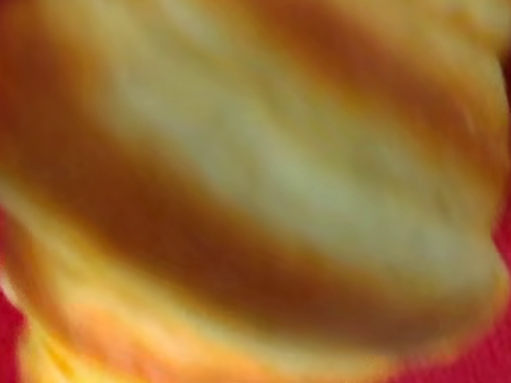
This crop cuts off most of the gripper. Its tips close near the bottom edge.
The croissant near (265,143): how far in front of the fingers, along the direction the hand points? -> 0.4 inches.
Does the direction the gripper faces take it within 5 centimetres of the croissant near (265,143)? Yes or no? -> Yes.
